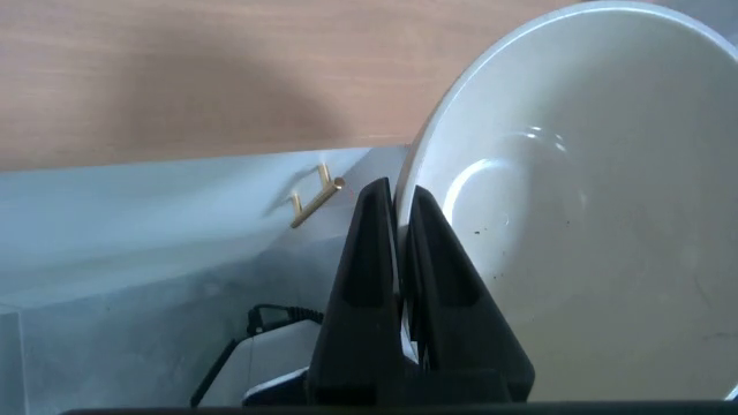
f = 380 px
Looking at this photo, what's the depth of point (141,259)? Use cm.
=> 52.8 cm
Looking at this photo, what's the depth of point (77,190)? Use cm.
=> 25.6 cm
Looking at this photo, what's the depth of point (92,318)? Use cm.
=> 77.9 cm
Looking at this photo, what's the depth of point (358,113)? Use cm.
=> 24.7 cm
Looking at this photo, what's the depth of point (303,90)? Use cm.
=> 23.0 cm
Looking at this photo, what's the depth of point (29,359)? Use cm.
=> 71.8 cm
